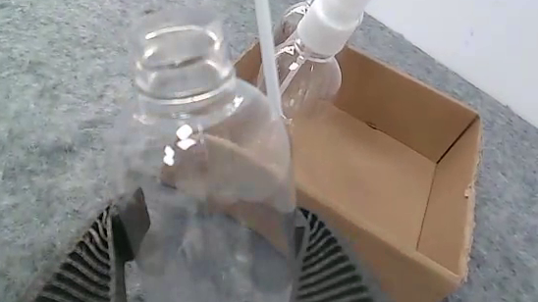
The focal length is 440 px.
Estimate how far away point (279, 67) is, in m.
0.225
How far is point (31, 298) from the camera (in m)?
0.086
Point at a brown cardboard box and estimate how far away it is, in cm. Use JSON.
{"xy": [386, 163], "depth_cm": 32.7}
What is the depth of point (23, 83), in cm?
28.9
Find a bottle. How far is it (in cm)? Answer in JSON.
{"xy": [307, 67], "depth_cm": 21.3}
